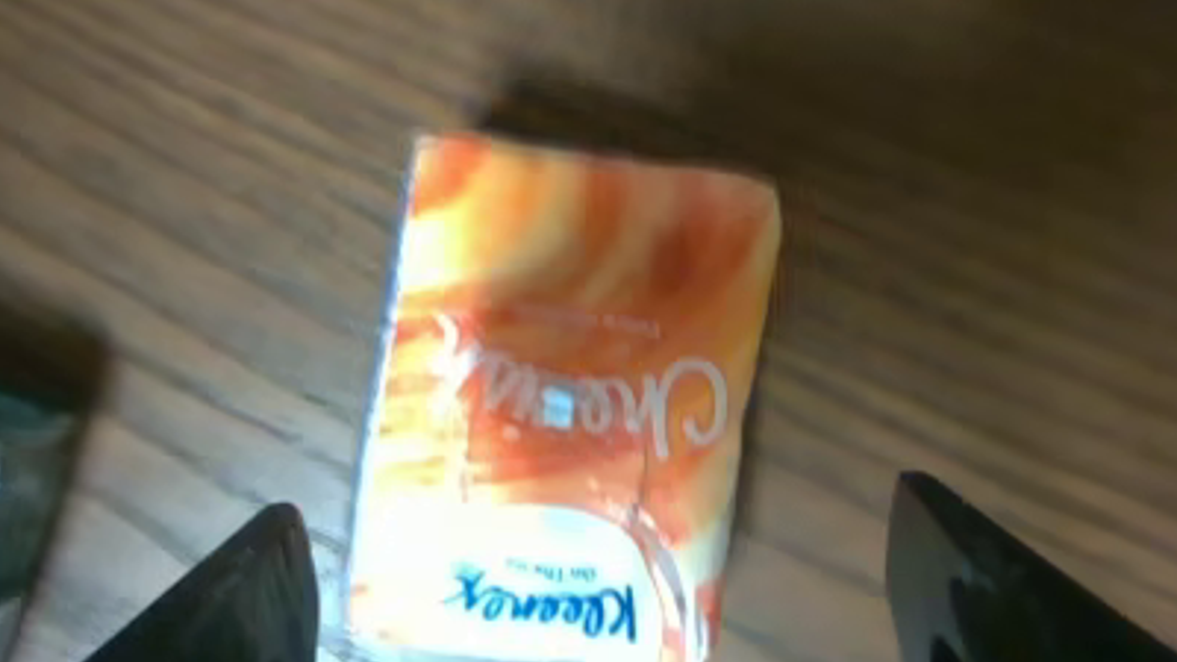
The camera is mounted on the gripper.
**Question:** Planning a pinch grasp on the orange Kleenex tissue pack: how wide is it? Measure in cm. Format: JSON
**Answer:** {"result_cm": 5.0}

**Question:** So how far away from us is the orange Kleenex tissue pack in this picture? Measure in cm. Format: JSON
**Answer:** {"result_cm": 12.9}

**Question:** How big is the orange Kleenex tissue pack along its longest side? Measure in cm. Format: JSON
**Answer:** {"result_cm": 7.1}

